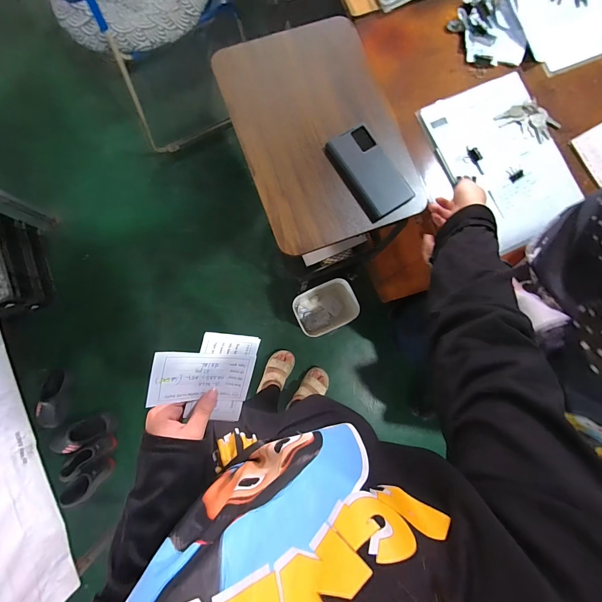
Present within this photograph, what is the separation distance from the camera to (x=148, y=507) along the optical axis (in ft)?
0.947

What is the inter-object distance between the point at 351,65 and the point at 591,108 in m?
0.469

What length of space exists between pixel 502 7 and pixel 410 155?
1.066 feet

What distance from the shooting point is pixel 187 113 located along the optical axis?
56.42 inches

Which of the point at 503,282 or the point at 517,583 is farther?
the point at 503,282

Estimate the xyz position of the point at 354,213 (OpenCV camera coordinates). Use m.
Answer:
(0.095, -0.156, 0.550)

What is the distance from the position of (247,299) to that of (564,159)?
96.8 centimetres

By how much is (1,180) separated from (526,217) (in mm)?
1787

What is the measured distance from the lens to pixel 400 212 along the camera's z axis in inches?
21.68

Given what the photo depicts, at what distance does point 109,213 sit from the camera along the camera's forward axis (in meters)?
1.281

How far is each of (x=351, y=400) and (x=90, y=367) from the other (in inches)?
40.83

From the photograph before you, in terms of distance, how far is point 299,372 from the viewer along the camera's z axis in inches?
49.82

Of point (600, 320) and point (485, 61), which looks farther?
point (485, 61)

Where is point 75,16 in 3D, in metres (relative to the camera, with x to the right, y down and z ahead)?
(-0.637, -0.804, 0.882)

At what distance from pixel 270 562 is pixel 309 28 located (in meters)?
0.773

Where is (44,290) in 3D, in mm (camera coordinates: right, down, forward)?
(-987, -41, 1203)

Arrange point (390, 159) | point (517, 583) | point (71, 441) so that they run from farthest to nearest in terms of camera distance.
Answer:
1. point (71, 441)
2. point (390, 159)
3. point (517, 583)

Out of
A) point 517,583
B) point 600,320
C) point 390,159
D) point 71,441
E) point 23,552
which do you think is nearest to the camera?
point 517,583

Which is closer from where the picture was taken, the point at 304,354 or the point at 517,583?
the point at 517,583

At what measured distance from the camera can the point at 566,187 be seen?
0.553 m

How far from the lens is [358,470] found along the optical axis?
23.3 cm

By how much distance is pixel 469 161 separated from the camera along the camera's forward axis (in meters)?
0.564

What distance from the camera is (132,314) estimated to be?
129.6cm
